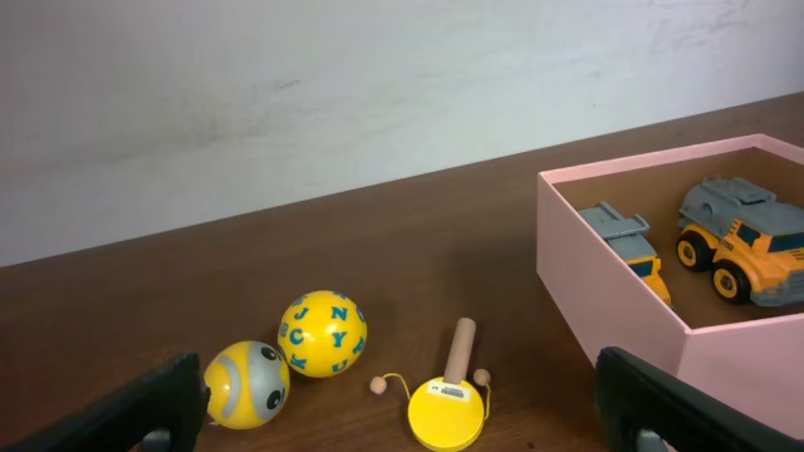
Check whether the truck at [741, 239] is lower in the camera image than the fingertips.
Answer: no
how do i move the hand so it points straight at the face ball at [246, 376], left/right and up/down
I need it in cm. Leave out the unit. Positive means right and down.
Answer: [-10.0, 12.9]
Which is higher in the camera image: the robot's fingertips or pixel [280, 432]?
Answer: the robot's fingertips
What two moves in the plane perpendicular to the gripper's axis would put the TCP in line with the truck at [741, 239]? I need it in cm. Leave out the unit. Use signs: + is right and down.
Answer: [24.9, 6.6]
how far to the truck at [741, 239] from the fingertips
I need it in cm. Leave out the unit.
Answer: 32.1
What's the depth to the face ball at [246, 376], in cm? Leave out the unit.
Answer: 26.1
